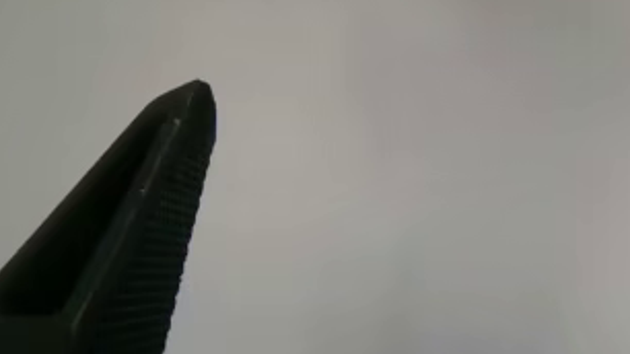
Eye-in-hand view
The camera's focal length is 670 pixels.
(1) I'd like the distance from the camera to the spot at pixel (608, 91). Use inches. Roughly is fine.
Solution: The spot at pixel (608, 91) has a depth from the camera of 15 in.
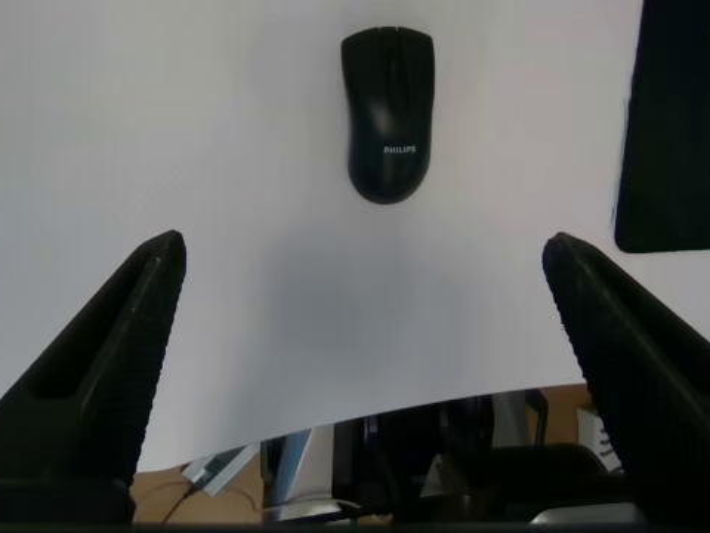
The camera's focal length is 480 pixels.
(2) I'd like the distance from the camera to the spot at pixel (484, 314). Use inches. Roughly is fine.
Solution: The spot at pixel (484, 314) has a depth from the camera of 15 in.
